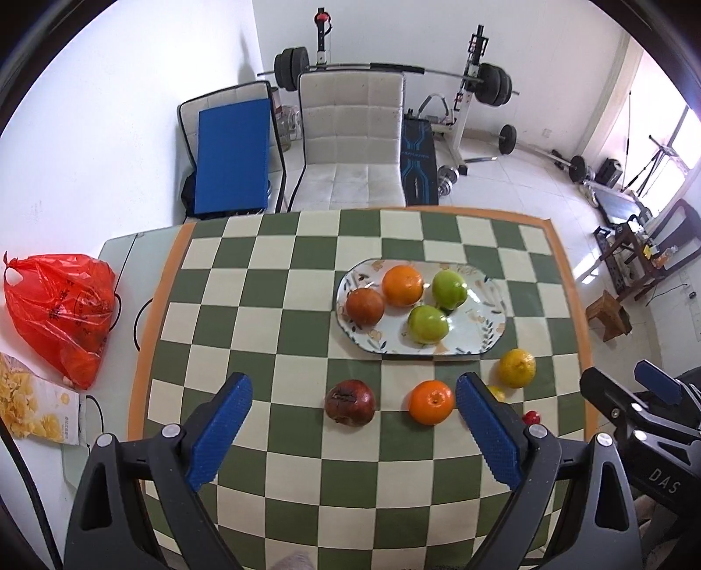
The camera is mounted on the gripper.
Locate a dark red fruit and estimate the distance from the camera (metres).
[365, 306], 0.364 meters
What's the straight distance from pixel [172, 254] over to pixel [270, 251]?
approximately 0.237 meters
What's the z-distance of the white chair at [351, 145] from the camera?
approximately 0.973 meters
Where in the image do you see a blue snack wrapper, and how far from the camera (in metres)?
This photo doesn't show any blue snack wrapper.
Locate the patterned oval plate and estimate the distance from the camera (metres).
[478, 338], 0.390 meters
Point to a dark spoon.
There isn't a dark spoon in this view.
